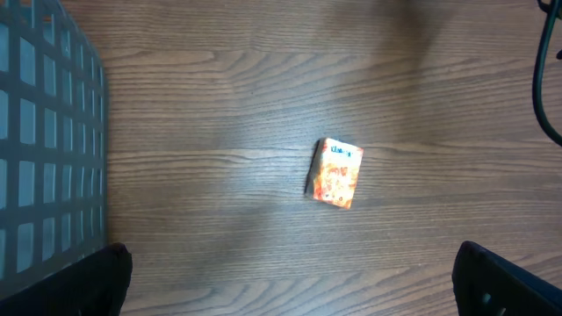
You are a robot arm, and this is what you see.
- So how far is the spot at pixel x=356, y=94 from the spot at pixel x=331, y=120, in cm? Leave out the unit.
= 5.0
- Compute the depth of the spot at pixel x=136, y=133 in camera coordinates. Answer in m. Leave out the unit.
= 0.332
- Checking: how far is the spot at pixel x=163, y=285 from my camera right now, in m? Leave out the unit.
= 0.325
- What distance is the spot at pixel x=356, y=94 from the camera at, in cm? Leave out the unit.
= 37.5
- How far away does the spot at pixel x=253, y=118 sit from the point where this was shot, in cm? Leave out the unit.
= 35.3
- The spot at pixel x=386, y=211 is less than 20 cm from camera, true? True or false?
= False.
